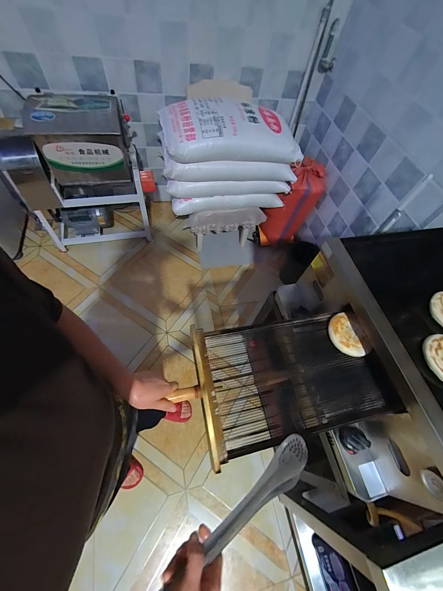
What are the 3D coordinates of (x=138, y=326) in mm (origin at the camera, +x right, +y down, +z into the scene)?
(-501, 185, 1412)

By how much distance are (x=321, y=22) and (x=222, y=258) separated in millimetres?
1507

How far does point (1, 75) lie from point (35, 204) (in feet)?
1.746

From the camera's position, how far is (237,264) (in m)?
1.854

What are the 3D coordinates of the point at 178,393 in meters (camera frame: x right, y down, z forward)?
(-0.093, 0.209, 0.500)

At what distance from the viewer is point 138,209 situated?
1736 mm

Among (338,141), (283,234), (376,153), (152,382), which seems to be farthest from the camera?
(283,234)

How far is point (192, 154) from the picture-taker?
1.160 metres

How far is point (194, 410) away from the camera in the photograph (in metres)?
1.210

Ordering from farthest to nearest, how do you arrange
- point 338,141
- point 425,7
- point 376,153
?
point 338,141
point 376,153
point 425,7

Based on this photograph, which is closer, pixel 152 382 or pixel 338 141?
pixel 152 382

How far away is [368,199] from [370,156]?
230 mm

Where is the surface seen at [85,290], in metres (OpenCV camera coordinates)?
(-0.842, -0.032, 1.453)

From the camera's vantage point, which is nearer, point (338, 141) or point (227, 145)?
point (227, 145)

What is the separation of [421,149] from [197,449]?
5.678ft

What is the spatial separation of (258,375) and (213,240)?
141.1cm

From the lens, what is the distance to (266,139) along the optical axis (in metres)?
1.204

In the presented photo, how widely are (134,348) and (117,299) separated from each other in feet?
1.115

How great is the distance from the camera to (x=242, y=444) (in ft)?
1.643

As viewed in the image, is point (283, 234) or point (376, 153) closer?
point (376, 153)

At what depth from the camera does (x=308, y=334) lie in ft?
2.131

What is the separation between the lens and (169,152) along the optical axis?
1102 millimetres

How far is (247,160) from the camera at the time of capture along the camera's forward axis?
126.9cm
